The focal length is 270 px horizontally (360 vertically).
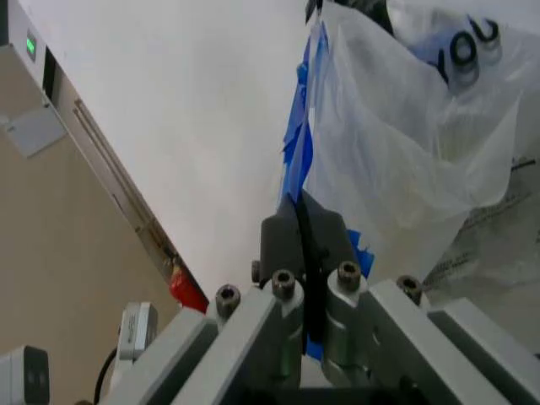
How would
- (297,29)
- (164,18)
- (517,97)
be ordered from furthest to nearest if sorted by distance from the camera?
(164,18), (297,29), (517,97)

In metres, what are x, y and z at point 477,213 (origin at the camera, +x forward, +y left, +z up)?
(0.370, -0.286, -0.011)

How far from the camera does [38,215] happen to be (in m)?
1.633

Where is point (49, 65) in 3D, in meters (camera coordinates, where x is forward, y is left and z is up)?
(2.697, 2.180, 1.031)

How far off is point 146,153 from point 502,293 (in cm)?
81.1

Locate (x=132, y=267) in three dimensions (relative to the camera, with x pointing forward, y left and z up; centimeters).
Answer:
(191.2, 94.9, -33.6)

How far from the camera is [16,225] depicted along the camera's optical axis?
5.129ft

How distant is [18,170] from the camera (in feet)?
5.290

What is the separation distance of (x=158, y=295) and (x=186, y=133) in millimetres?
1570

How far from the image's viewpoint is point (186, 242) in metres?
0.863

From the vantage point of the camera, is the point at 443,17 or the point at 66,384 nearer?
the point at 443,17

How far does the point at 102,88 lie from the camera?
0.748m

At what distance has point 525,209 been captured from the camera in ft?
1.144

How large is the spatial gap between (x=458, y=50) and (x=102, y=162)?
3.424 metres

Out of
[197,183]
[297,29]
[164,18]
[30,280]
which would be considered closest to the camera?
[297,29]

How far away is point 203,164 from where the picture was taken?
2.242 feet

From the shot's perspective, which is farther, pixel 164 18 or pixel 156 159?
pixel 156 159

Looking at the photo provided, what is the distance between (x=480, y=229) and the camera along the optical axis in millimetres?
374

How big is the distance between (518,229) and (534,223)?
1.6 centimetres

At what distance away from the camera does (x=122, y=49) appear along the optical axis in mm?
652

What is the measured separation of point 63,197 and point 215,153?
1600 mm

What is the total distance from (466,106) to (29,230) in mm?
2089

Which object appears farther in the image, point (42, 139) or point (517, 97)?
point (42, 139)
